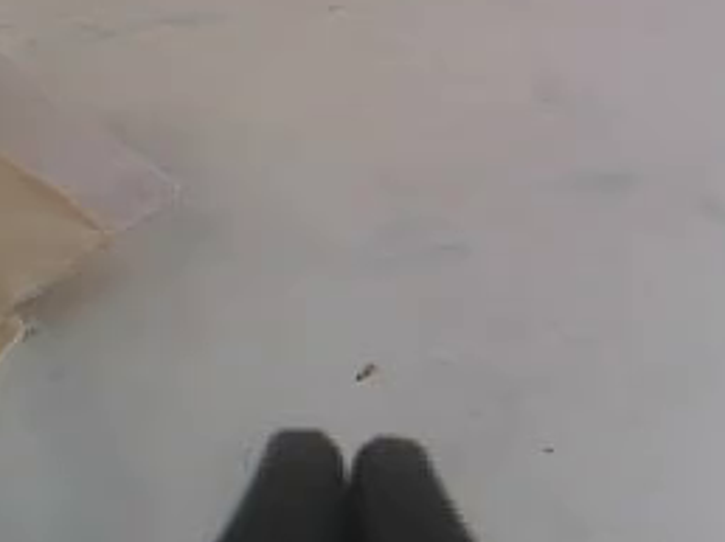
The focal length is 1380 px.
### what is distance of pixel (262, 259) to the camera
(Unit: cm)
about 38.8 cm

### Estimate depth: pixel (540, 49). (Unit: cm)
about 46.6 cm

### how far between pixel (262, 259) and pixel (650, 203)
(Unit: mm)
about 113 mm

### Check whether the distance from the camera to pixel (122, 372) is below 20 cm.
no

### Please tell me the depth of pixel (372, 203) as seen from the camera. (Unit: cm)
about 40.6 cm

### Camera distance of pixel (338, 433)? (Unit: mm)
about 338 mm

